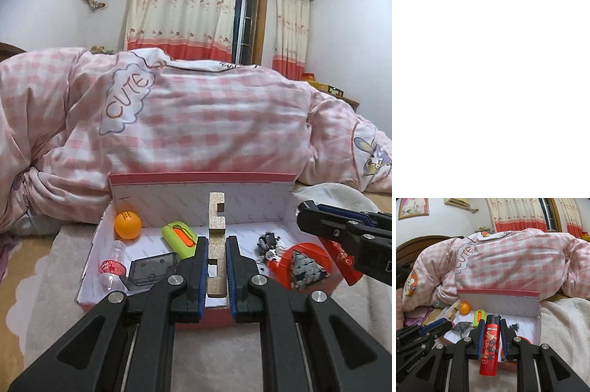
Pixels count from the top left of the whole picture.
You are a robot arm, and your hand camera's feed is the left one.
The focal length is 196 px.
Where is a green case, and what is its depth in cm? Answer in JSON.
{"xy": [179, 236], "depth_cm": 25.2}
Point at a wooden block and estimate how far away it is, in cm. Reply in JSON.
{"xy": [217, 229], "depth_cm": 12.6}
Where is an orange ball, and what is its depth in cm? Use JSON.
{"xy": [127, 225], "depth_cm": 24.0}
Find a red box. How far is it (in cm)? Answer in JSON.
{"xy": [217, 318], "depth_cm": 14.8}
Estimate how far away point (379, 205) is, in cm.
41.0
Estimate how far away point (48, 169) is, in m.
0.227
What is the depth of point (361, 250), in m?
0.078
